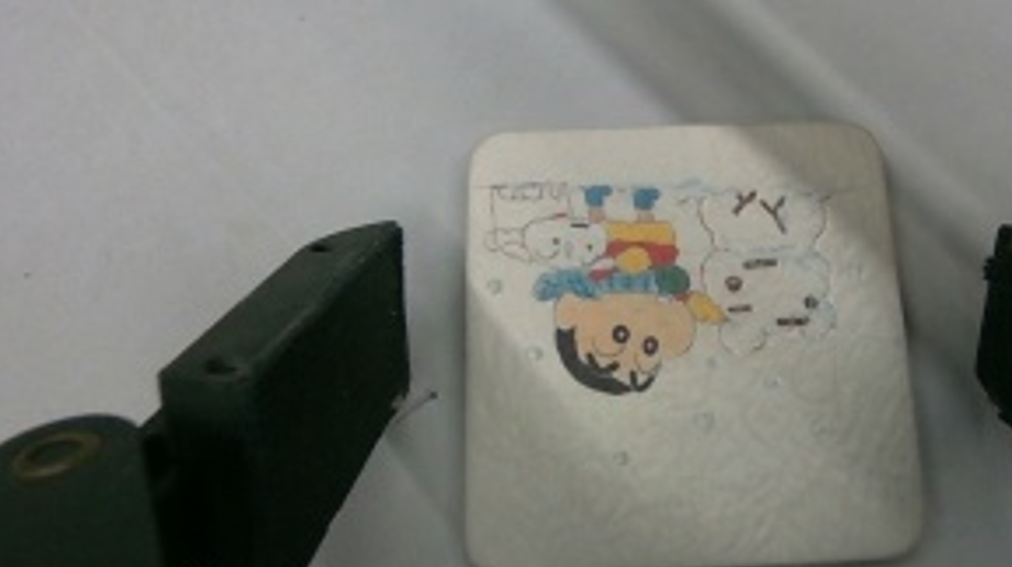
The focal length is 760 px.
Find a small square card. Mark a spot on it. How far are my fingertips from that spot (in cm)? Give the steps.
Where the fingertips would meet: at (685, 260), depth ~ 11.2 cm
Small square card: at (691, 351), depth ~ 10.0 cm
Forward = object depth - fingertip depth = 10.0 - 11.2 = -1.2 cm
Right of the fingertips ~ 0.0 cm
Down from the fingertips ~ 1.1 cm
Total distance = sqrt(forward**2 + right**2 + down**2) = sqrt((-1.2)**2 + 0.0**2 + 1.1**2) = 1.6 cm
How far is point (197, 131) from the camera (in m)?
0.111
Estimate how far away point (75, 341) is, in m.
0.103
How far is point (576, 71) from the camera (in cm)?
11.6
